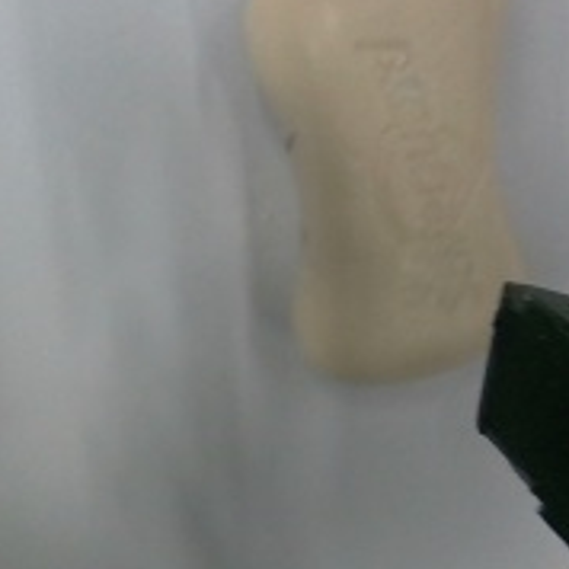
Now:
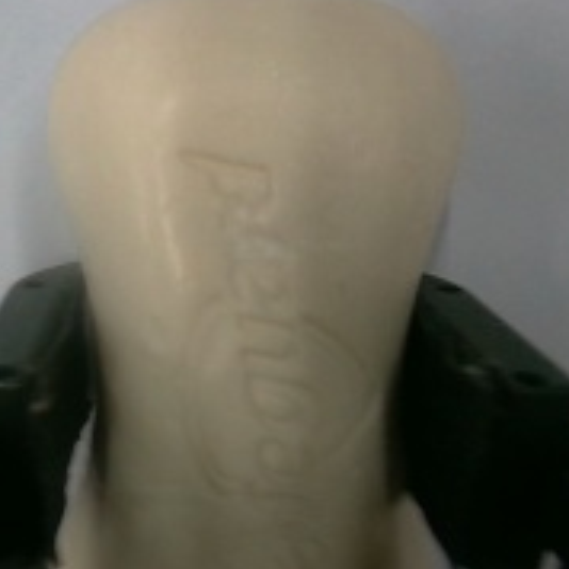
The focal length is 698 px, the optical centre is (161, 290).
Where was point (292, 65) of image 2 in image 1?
out of view
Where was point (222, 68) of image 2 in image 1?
out of view
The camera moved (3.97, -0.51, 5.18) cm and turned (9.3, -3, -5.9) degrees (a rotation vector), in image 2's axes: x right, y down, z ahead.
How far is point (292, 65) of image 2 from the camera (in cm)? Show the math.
In image 1: out of view, so can't triangulate
Depth: about 6.8 cm
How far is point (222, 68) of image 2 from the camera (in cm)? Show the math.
In image 1: out of view, so can't triangulate
Depth: about 6.8 cm
